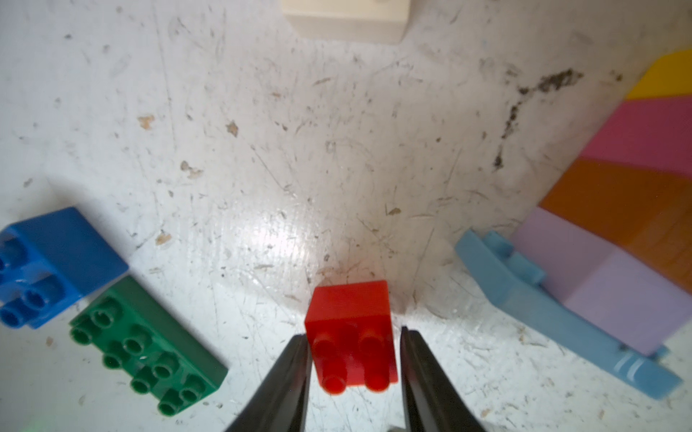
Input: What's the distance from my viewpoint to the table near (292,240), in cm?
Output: About 10.0 cm.
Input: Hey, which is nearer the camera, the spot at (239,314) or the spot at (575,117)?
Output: The spot at (575,117).
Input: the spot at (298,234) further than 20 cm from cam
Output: No.
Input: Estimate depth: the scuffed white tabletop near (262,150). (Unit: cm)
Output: About 9.0 cm.
